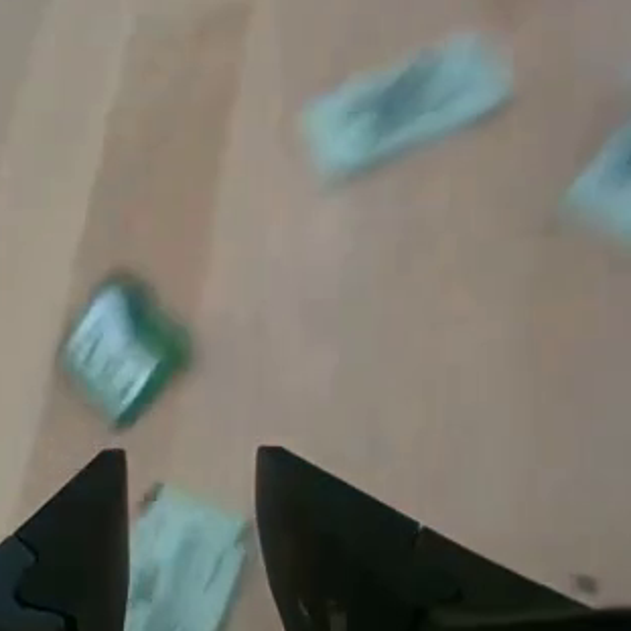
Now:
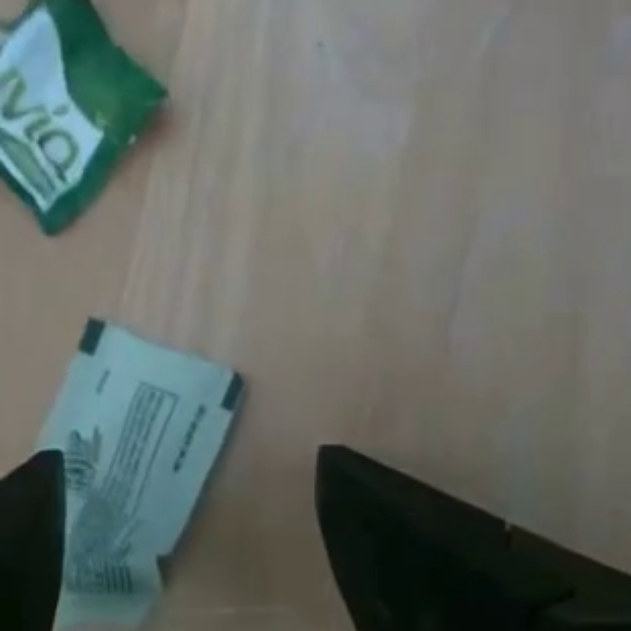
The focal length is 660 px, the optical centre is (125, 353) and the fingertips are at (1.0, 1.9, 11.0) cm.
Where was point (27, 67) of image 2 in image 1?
[103, 326]
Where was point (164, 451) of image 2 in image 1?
[199, 579]
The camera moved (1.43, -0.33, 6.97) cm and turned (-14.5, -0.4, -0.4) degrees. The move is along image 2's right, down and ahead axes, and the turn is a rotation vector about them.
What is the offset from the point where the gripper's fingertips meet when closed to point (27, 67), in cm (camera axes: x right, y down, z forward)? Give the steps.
Match in image 1: (103, 326)
Lens distortion: small
With the camera's turn undone = (103, 326) rotated by (14.5, 0.4, 0.4) degrees = (108, 153)
Shift in y = 153 − 67 = 86 px
Pixels from centre = 153 − 353 = -200 px
Depth = (focal length × move down − pixels from centre × move ahead) / shift = (660 × (-0.33) − (-200) × 6.97) / 86 = (-217.8 − (-1394)) / 86 = 1176.2 / 86 = 13.7 cm
Right of the camera = (x − centre x) × depth / focal length = (27 − 125) × 13.7 / 660 = -2.0 cm
Down from the camera = (y − centre y) × depth / focal length = (67 − 353) × 13.7 / 660 = -5.9 cm
From the fingertips = (right, down, depth) − fingertips = (-2.0, -5.9, 13.7) − (1.0, 1.9, 11.0) = (-3.0, -7.8, 2.7) cm
Is that point where the fingertips would close? no
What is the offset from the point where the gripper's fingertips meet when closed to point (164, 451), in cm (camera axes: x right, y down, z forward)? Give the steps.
Match in image 1: (199, 579)
Lens distortion: small
With the camera's turn undone = (199, 579) rotated by (14.5, 0.4, 0.4) degrees = (199, 404)
Shift in y = 404 − 451 = -47 px
Pixels from centre = 404 − 353 = 51 px
Depth = (focal length × move down − pixels from centre × move ahead) / shift = (660 × (-0.33) − 51 × 6.97) / (-47) = (-217.8 − 355.47) / (-47) = -573.27 / (-47) = 12.2 cm
Right of the camera = (x − centre x) × depth / focal length = (164 − 125) × 12.2 / 660 = 0.7 cm
Down from the camera = (y − centre y) × depth / focal length = (451 − 353) × 12.2 / 660 = 1.8 cm
From the fingertips = (right, down, depth) − fingertips = (0.7, 1.8, 12.2) − (1.0, 1.9, 11.0) = (-0.3, -0.1, 1.2) cm
Is that point where the fingertips would close? maybe
